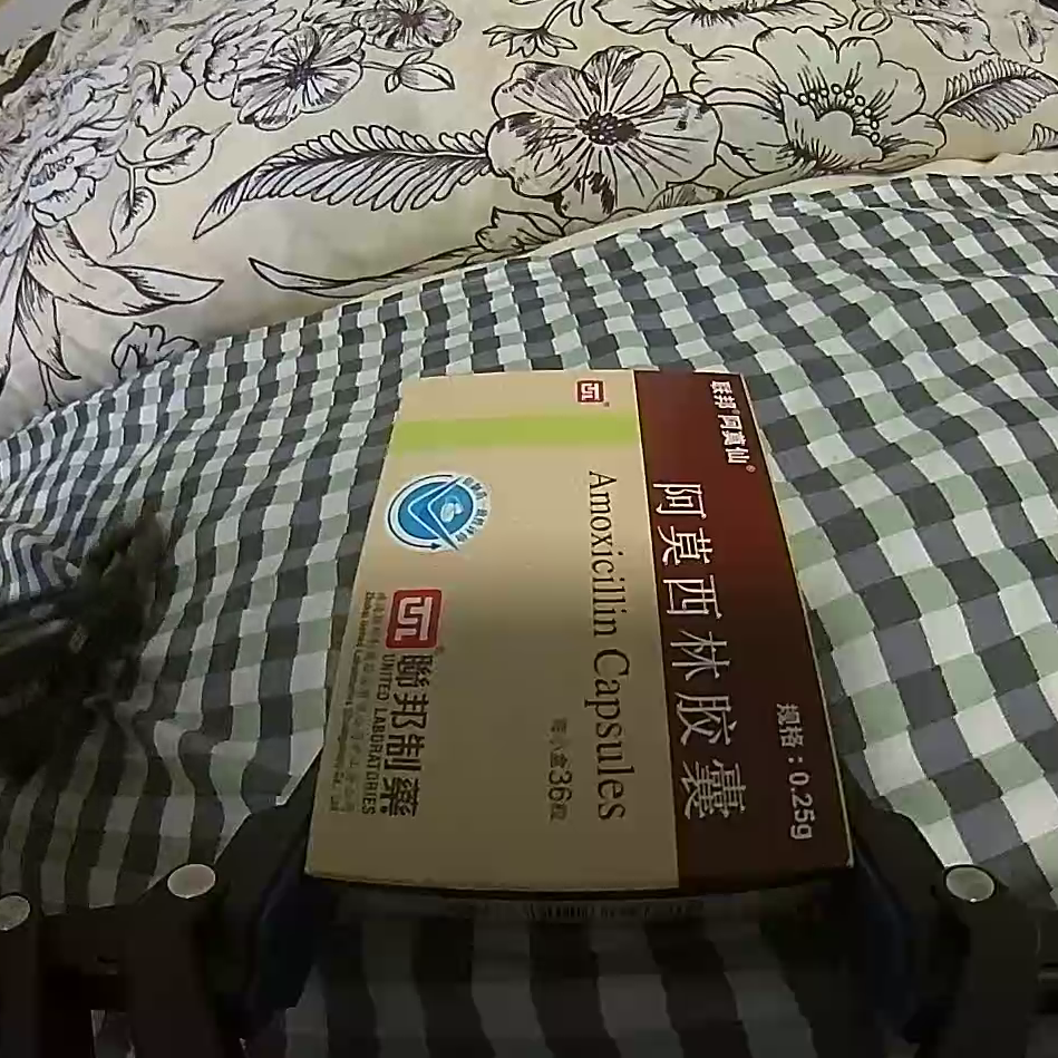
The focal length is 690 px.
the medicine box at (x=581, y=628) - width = 6.9 centimetres
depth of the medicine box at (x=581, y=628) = 9.9 centimetres
